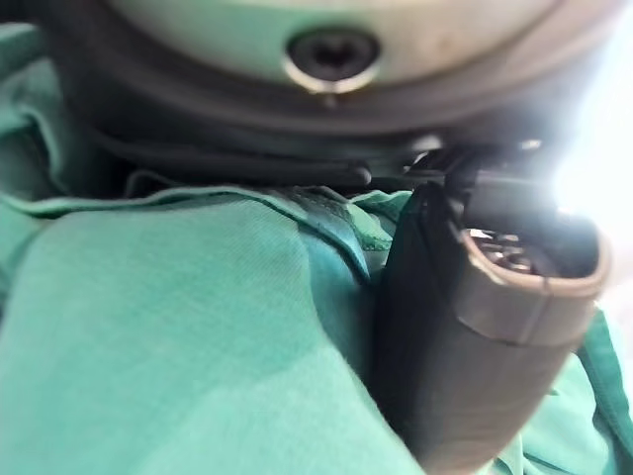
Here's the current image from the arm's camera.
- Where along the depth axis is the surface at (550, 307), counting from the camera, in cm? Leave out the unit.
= 4.4
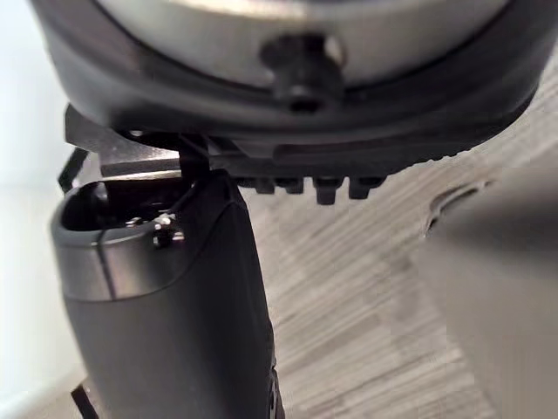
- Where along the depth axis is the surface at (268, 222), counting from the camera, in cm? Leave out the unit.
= 69.0
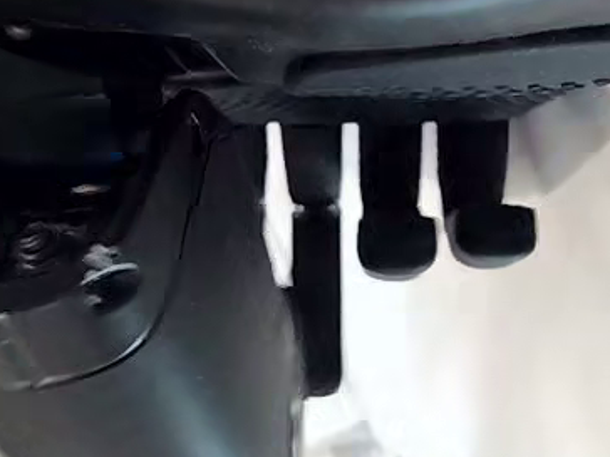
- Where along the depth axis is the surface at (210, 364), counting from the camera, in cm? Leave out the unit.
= 6.5
